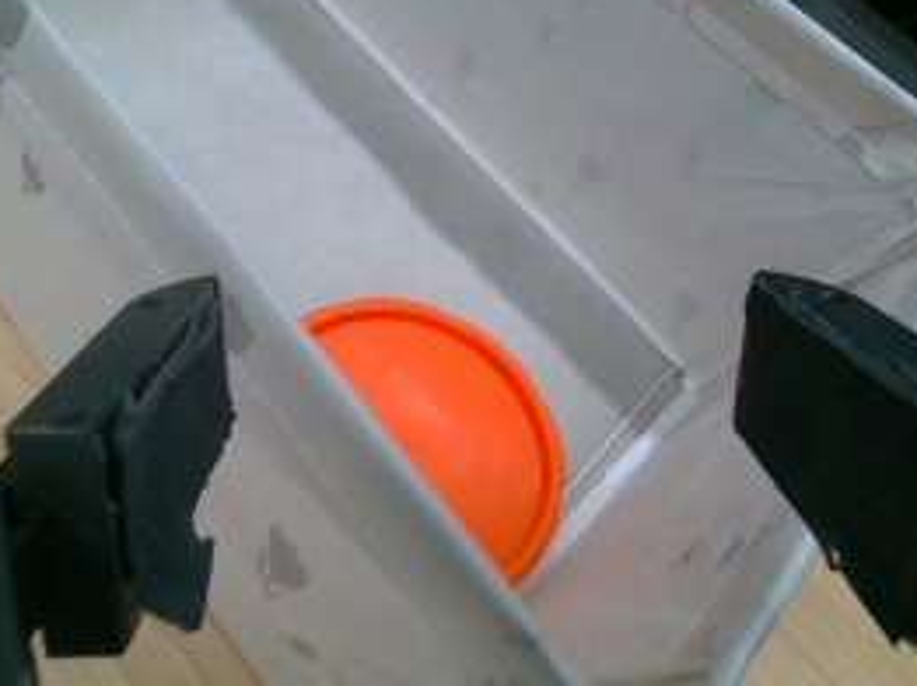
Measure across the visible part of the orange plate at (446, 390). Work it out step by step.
Physical size: about 13.7 cm
Opposite edges: (374, 298), (555, 524)
Size in pixels = sqrt((555 - 374)^2 + (524 - 298)^2) = 290 px
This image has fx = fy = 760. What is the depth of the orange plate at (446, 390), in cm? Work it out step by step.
Depth = focal length * physical size / size in pixels = 760 * 13.7 / 290 = 35.9 cm
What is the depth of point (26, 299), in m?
0.287
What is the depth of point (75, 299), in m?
0.231
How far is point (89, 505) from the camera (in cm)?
6.6
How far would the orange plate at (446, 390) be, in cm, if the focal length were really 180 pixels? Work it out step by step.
Depth = focal length * physical size / size in pixels = 180 * 13.7 / 290 = 8.5 cm
